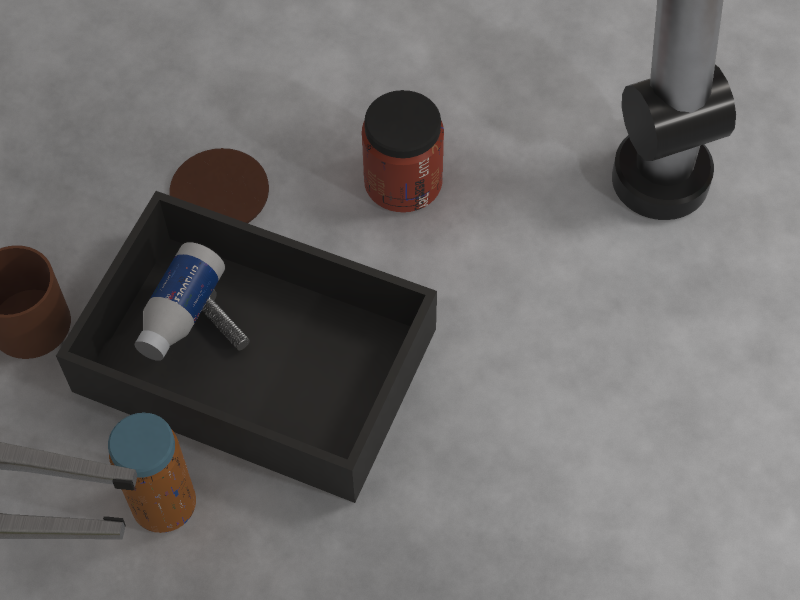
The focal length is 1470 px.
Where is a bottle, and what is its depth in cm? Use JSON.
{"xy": [178, 299], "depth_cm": 138.4}
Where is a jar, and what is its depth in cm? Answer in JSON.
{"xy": [403, 151], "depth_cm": 143.5}
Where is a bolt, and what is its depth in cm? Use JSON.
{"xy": [224, 323], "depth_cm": 143.7}
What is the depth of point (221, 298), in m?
1.475
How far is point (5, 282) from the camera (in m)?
1.454
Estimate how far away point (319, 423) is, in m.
1.405
